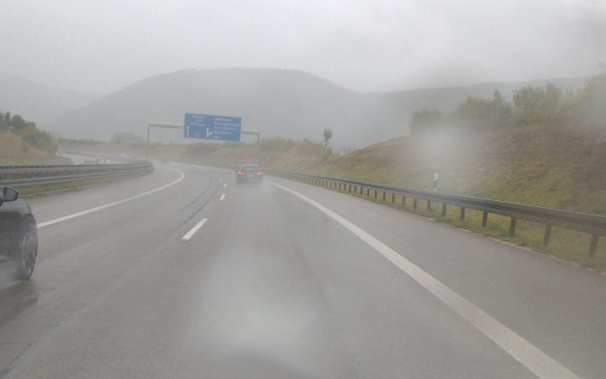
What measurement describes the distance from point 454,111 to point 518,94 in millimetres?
9611

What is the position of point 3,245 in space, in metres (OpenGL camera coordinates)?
(-3.35, -0.59, -8.30)

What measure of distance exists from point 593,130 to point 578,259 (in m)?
18.4

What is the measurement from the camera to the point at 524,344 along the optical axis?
6.46m

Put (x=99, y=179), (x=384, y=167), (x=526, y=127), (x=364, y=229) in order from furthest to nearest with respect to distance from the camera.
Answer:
1. (x=384, y=167)
2. (x=99, y=179)
3. (x=526, y=127)
4. (x=364, y=229)

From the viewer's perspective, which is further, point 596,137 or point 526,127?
point 526,127

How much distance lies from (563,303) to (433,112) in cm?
5245

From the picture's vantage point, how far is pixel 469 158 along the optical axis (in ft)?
130

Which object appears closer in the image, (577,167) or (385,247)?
(385,247)

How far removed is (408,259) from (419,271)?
1.37m

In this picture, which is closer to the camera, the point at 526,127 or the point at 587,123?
the point at 587,123

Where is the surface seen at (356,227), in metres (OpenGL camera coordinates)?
(1.30, -0.88, -18.29)

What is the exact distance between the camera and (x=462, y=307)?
26.9ft

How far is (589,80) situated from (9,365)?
105 ft

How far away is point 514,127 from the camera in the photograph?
1599 inches

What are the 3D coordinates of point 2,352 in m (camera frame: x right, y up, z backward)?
(-2.44, -1.26, -6.05)

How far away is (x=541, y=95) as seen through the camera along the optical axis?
134 ft

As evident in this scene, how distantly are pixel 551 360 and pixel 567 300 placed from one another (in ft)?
8.72

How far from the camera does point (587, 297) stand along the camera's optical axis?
8804 millimetres

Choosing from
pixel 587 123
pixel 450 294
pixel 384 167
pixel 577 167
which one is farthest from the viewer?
pixel 384 167

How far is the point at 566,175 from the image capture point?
25.7 m

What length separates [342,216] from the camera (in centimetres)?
2237

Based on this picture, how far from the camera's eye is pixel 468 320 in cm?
767
